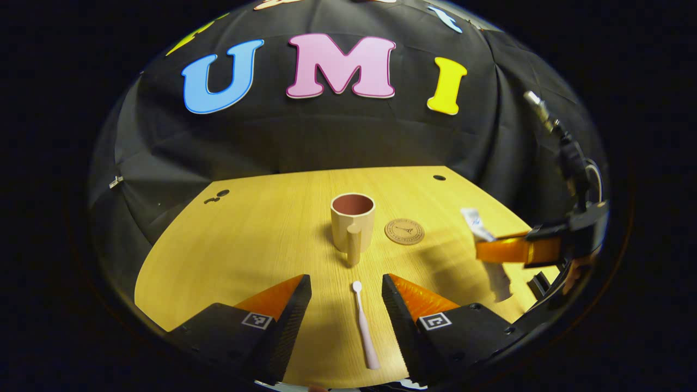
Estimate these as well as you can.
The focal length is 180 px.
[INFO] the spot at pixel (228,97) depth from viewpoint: 366 millimetres.
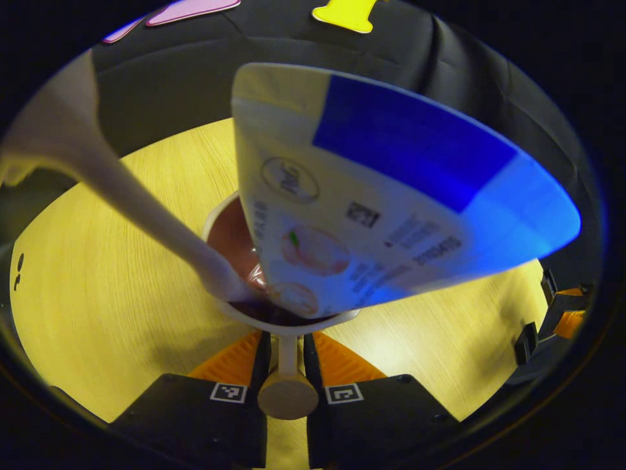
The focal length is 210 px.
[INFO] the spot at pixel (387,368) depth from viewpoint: 145 millimetres.
